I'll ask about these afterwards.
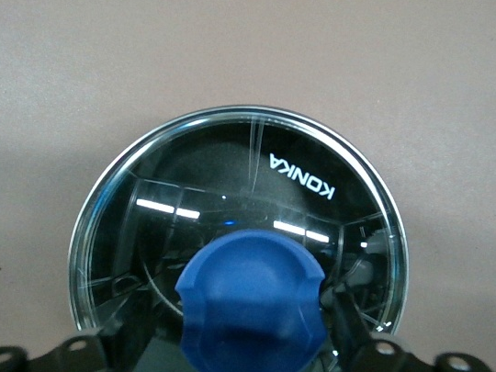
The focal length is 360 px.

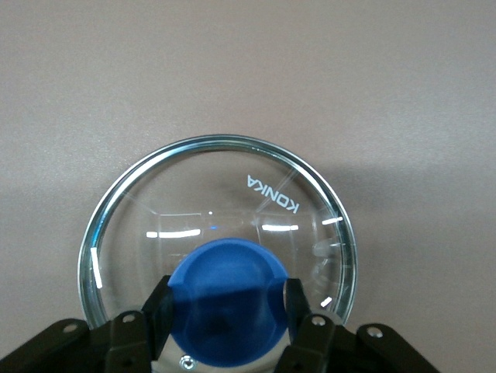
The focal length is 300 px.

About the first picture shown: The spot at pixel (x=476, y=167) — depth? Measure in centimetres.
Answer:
27.1 cm
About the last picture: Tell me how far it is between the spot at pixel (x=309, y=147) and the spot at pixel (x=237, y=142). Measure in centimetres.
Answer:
5.2 cm
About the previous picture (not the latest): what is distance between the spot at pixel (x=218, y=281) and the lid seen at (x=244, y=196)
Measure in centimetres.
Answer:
6.4 cm
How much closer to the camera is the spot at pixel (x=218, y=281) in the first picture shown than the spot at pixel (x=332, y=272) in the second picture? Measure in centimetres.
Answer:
6.3 cm
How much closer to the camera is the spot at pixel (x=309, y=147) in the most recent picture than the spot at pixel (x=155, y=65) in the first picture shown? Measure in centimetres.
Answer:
5.0 cm
